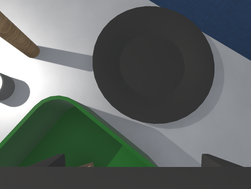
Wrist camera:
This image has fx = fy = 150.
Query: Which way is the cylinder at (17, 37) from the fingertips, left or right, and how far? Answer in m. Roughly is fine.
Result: 0.14 metres left
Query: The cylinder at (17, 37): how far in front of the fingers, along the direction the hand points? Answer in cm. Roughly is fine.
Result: about 9 centimetres
